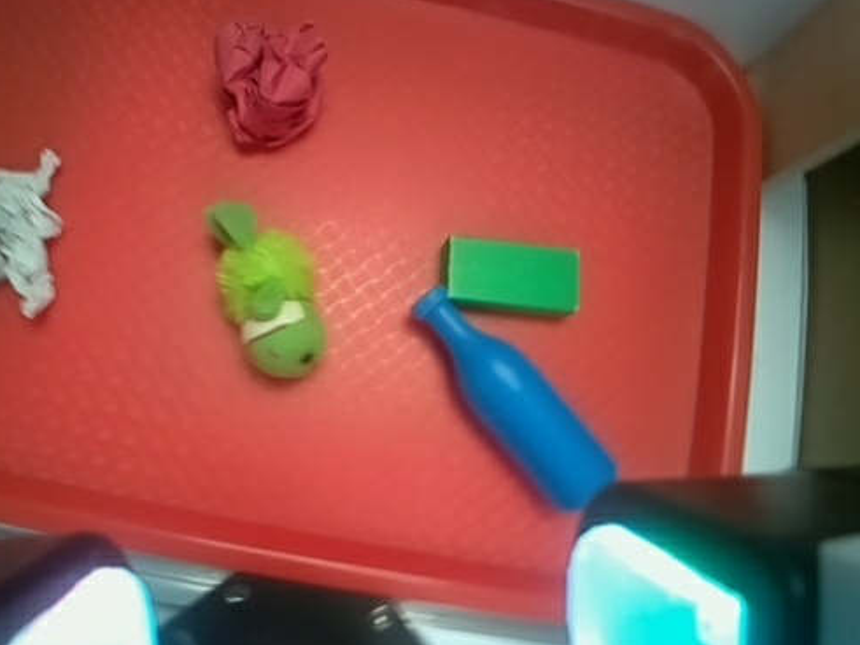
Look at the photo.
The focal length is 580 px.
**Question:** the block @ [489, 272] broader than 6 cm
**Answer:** No

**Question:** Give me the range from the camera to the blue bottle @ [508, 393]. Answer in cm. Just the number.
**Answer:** 23.5

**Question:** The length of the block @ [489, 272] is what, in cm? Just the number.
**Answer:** 6.1

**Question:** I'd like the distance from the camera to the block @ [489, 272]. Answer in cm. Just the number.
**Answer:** 25.1

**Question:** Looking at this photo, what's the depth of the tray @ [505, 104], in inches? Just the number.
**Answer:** 11.1

